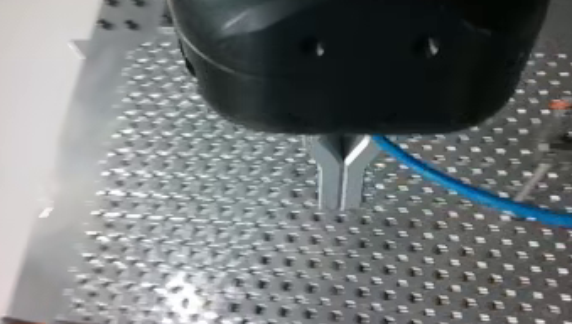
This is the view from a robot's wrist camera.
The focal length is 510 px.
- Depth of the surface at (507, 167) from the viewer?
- 0.428 metres
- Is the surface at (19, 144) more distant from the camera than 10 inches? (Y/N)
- Y
